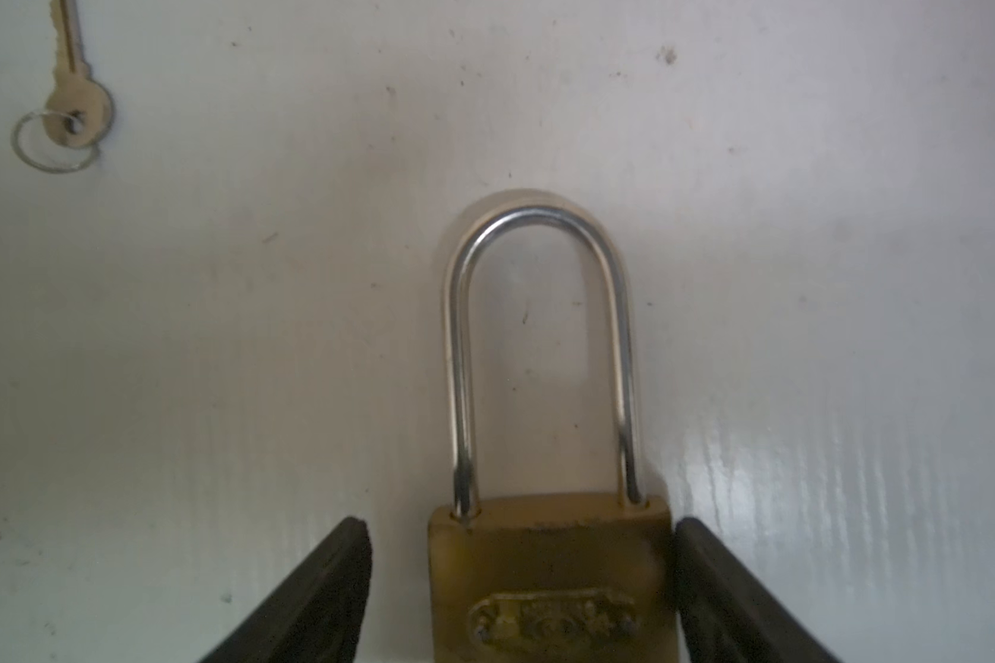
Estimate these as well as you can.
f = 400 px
<question>Suppose a gust pushed the key located at <81, 99> leftward in the camera's view. Would that bring it nearer to the brass padlock located at <552, 569> side to side?</question>
<answer>No</answer>
<question>Looking through the back of a transparency of this image, is the key located at <81, 99> on the right or left of the shackle located at <568, 218>?</question>
<answer>Right</answer>
